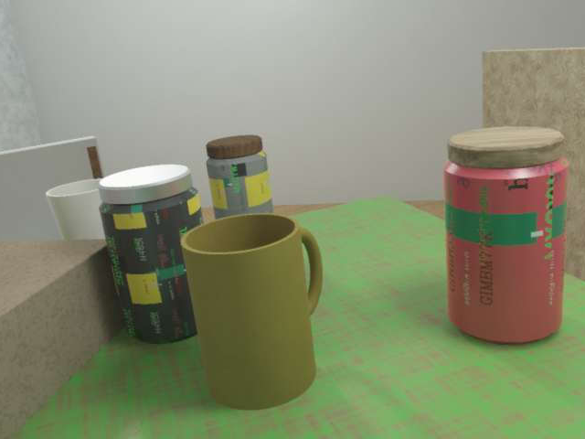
How far from the point at <258, 207> is the jar at <239, 176>? (Unit: mm) Return JSON.

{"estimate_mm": 41}

How far apart are the point at <198, 202> and the mug at <254, 307> in real space, point to point? (Unit: mm) Return JSON.

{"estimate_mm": 144}

Judging from the image, how far is the point at <262, 173> from the point at <222, 385>? (Unit: mm) Return JSON.

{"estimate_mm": 293}

What's the camera's distance to the mug at <254, 307>? (Unit: mm) Return JSON.

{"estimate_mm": 340}

Compute the depth of the point at <11, 259> in camera coordinates. (Unit: mm) Return JSON.

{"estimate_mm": 464}

am i right that the point at <262, 173> is further from camera than the point at <198, 202>
Return JSON.

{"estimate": true}

What distance is the jar at <239, 176> from the camera at? (Unit: mm) Return JSON.

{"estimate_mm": 595}

